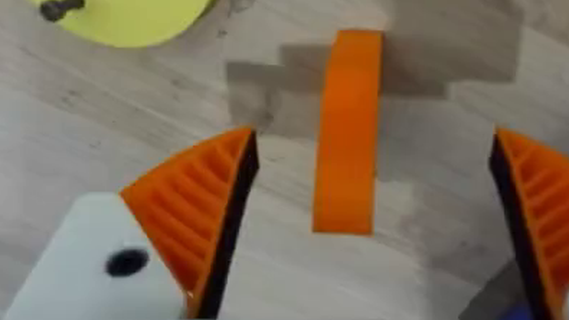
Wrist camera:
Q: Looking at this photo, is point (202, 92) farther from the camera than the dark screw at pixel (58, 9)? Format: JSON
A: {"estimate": true}
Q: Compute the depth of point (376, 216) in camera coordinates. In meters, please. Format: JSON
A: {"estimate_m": 0.279}
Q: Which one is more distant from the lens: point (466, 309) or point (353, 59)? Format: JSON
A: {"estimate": "point (466, 309)"}
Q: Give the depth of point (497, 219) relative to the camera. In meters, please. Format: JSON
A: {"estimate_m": 0.267}
